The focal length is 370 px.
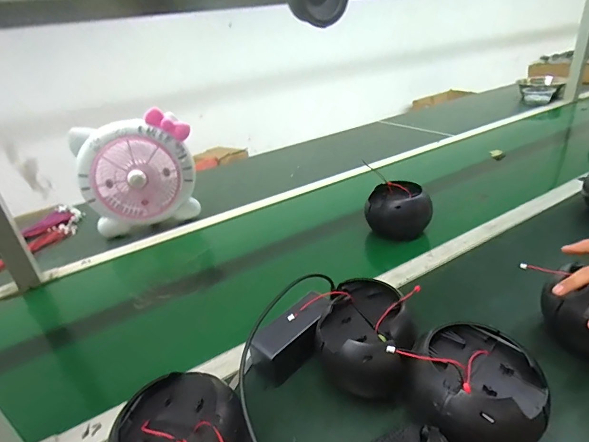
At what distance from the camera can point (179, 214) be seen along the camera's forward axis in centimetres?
94.6

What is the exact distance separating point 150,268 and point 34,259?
0.956 feet

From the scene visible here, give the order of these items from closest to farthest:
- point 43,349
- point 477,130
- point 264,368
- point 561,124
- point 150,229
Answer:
point 264,368
point 43,349
point 150,229
point 477,130
point 561,124

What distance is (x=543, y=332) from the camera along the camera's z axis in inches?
18.69

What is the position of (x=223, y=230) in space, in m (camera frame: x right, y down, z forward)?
(-0.179, 0.025, 0.936)

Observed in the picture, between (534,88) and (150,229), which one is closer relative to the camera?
(150,229)

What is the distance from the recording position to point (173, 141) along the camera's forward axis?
0.906 m

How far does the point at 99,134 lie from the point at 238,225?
38.9 centimetres

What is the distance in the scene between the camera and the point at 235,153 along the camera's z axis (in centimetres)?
244.5

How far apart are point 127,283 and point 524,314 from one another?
31.13 inches

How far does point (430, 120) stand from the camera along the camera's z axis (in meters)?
2.076

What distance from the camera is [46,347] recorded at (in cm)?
62.3

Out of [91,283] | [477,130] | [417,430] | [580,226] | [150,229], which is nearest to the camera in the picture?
[417,430]

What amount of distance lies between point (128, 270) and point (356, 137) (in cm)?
104.9

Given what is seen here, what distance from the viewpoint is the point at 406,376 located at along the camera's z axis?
41.1 centimetres

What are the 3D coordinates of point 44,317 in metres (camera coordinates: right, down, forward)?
(-0.519, 0.200, 0.773)

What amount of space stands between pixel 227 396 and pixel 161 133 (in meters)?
0.709

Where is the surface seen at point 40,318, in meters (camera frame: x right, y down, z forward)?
(-0.524, 0.201, 0.766)

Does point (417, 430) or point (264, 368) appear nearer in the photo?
point (417, 430)

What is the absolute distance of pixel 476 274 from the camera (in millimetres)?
635

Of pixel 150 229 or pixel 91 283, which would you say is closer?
pixel 91 283

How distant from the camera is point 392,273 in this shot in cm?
64.7

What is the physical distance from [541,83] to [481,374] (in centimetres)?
175.0
